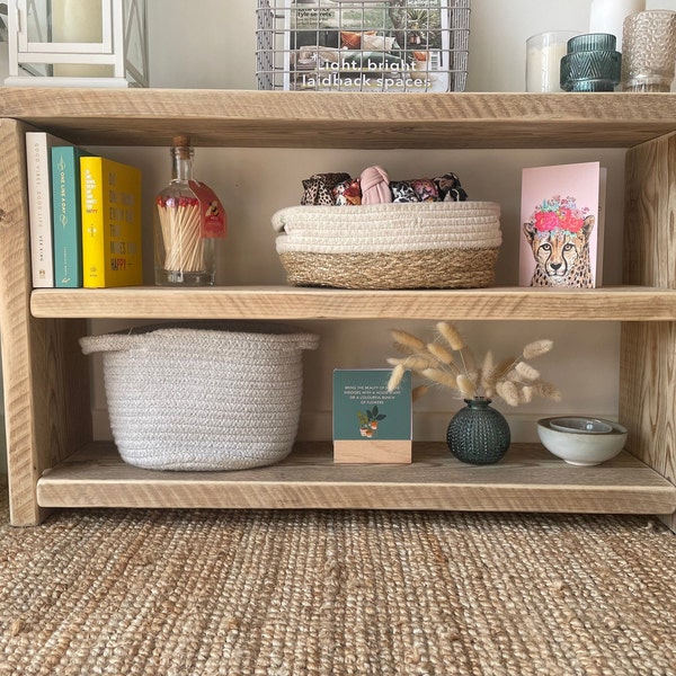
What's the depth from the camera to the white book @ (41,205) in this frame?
1.40 metres
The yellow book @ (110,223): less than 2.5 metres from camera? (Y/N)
Y
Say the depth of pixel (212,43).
1.63 metres
